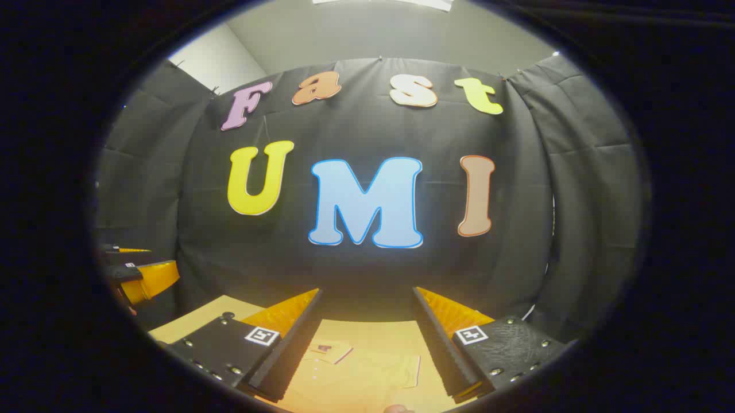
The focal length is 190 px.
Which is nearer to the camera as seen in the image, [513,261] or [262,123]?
[513,261]

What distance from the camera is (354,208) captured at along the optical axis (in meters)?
0.53

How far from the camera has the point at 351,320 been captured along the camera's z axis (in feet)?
1.80

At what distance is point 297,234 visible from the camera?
1.760 ft

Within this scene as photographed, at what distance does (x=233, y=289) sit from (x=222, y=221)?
324mm

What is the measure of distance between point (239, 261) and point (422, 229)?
658mm

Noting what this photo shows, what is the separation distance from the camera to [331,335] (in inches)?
17.79

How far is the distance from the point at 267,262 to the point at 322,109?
676 mm

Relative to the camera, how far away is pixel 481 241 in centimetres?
52.8

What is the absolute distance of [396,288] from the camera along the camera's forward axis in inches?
21.09

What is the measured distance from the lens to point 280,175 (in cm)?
55.6

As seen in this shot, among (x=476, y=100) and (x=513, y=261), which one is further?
(x=476, y=100)

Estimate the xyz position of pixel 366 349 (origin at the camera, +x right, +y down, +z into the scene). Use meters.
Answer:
(-0.007, 0.454, 0.391)

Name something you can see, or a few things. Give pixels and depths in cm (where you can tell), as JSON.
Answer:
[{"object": "cloth wall", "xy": [367, 269], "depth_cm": 53.3}, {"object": "shirt", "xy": [359, 367]}]

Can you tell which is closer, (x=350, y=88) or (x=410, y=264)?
(x=410, y=264)

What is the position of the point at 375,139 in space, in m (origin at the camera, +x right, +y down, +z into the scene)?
(0.023, -0.273, 0.569)

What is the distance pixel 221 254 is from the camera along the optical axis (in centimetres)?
53.7

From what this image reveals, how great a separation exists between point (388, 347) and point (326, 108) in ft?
3.16
